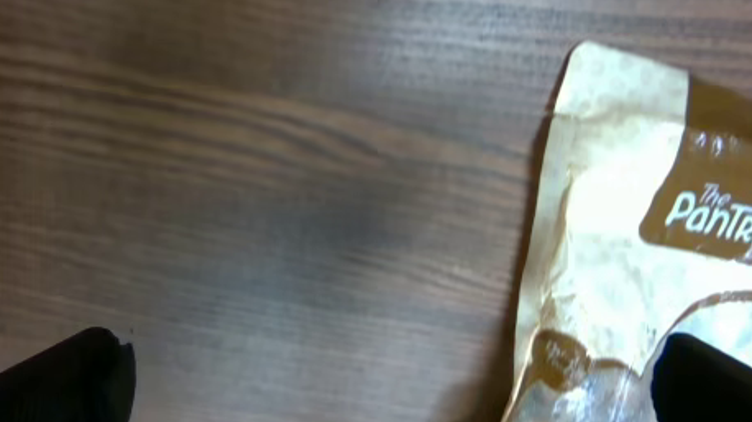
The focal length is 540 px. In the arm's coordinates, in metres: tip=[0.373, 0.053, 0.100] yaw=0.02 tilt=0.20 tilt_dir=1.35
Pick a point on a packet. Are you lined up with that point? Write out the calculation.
Packet: at (718, 229)
Spot straight below the gripper: (363, 187)
Gap right in the image ~ 0.131 m
Gap up in the image ~ -0.013 m
Image right, in the arm's axes = (cos(yaw), sin(yaw)) = (cos(0.02), sin(0.02)) = (1.000, 0.020)
Image up, in the arm's axes = (-sin(yaw), cos(yaw)) = (-0.020, 1.000)
Move = gap right * image right + gap up * image up = 0.131 * (1.000, 0.020) + (-0.013) * (-0.020, 1.000) = (0.131, -0.010) m
Target = tip + move = (0.373, 0.053) + (0.131, -0.010) = (0.504, 0.043) m
Distance to move = sqrt(0.131**2 + (-0.010)**2) = 0.131 m
Lined up (within 0.02 m)? 0.131 >= 0.02, so no
